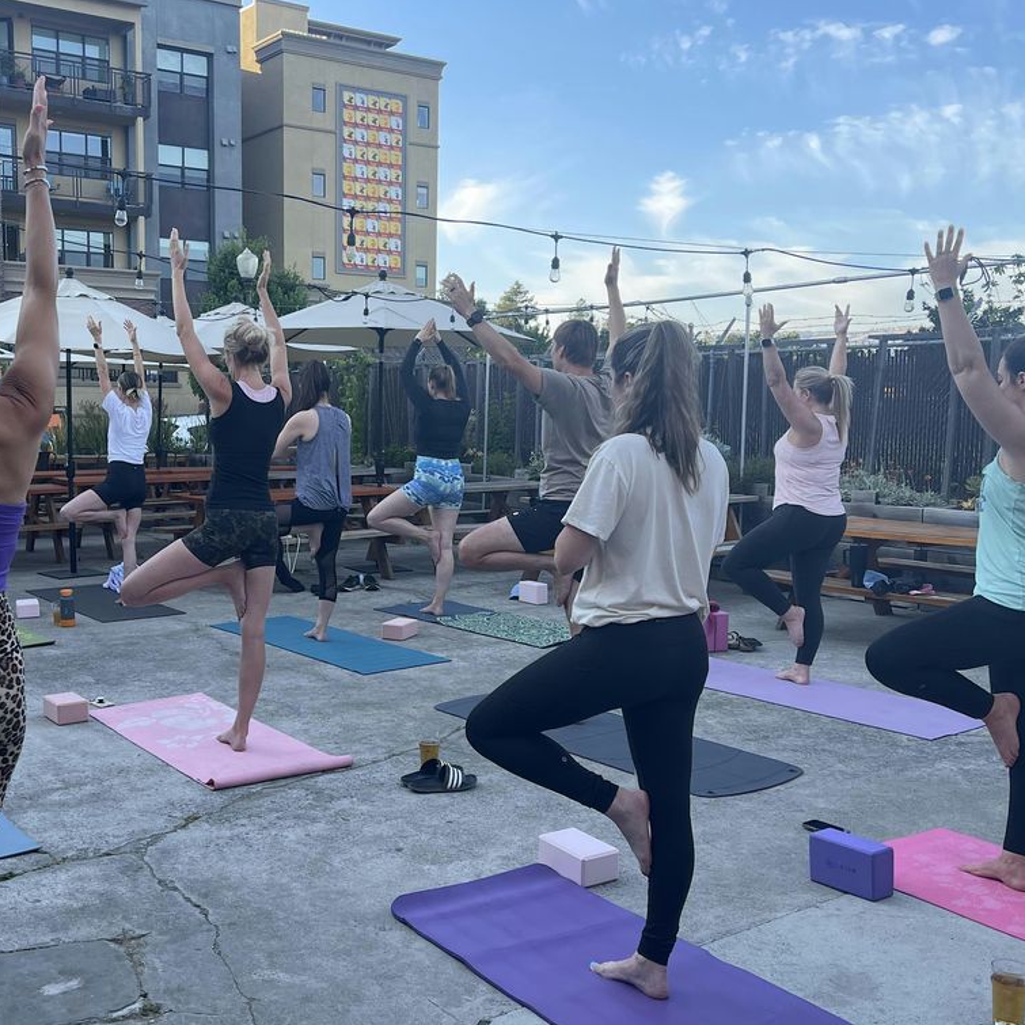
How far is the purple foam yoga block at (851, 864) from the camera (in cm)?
404.7
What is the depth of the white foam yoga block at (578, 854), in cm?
414.5
